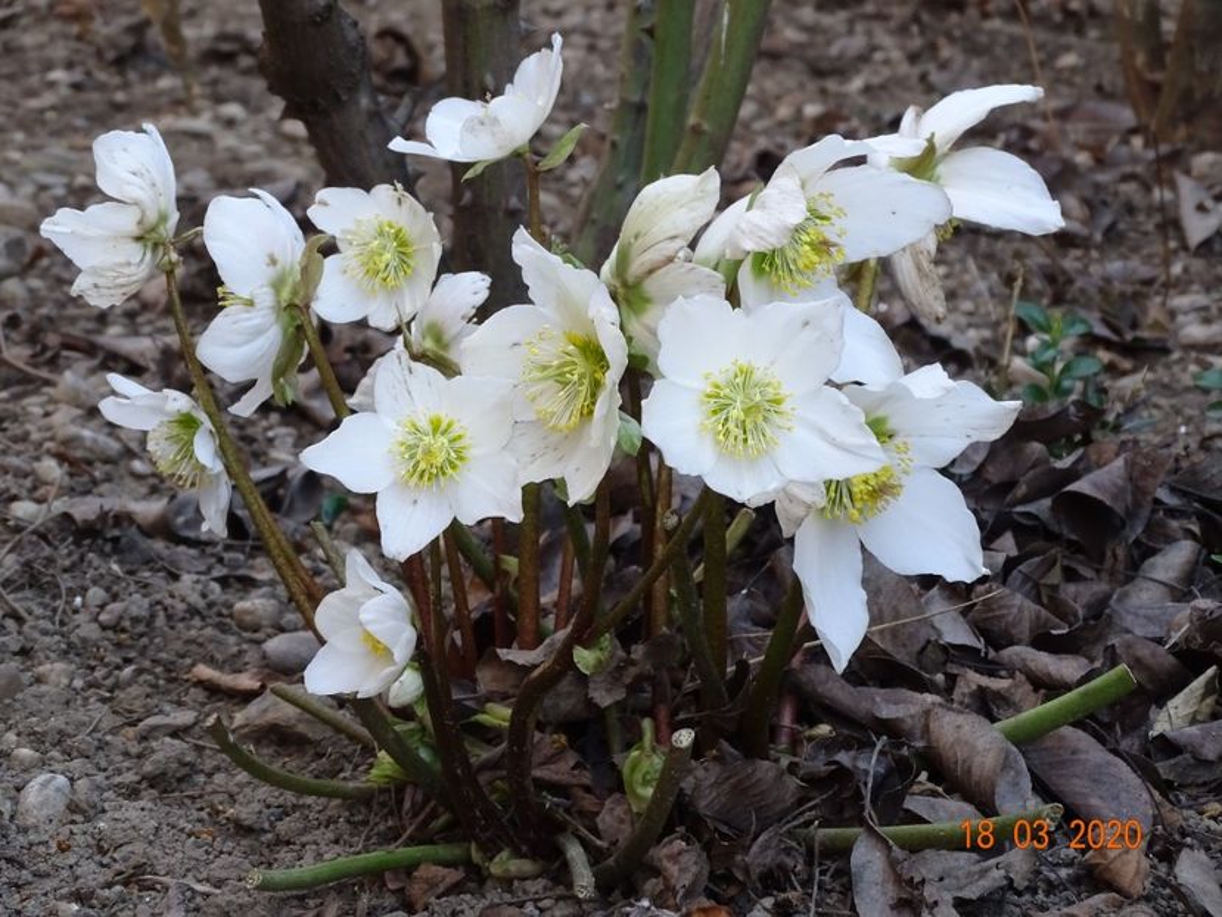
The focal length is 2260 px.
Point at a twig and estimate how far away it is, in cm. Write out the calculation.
Location: (355, 867)
Edge pixels: (246, 885), (470, 849)
Apparent size = √((470 − 246)² + (885 − 849)²) = 227 px
Physical size ≈ 7.2 cm
Depth = focal length × physical size / apparent size = 2260 × 7.2 / 227 = 71.7 cm
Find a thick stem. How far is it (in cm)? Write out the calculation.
Location: (242, 475)
Edge pixels: (171, 254), (316, 634)
Apparent size = √((316 − 171)² + (634 − 254)²) = 407 px
Physical size ≈ 13.1 cm
Depth = focal length × physical size / apparent size = 2260 × 13.1 / 407 = 72.7 cm
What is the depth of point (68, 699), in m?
0.847
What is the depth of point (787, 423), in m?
0.621
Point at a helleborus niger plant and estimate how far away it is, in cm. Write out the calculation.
Location: (574, 419)
Edge pixels: (154, 463), (1016, 404)
Apparent size = √((1016 − 154)² + (463 − 404)²) = 864 px
Physical size ≈ 25.8 cm
Depth = focal length × physical size / apparent size = 2260 × 25.8 / 864 = 67.5 cm
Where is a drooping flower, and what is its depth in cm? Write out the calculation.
Location: (892, 500)
Edge pixels: (815, 630), (966, 382)
Apparent size = √((966 − 815)² + (630 − 382)²) = 290 px
Physical size ≈ 8.5 cm
Depth = focal length × physical size / apparent size = 2260 × 8.5 / 290 = 66.2 cm
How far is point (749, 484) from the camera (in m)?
0.615
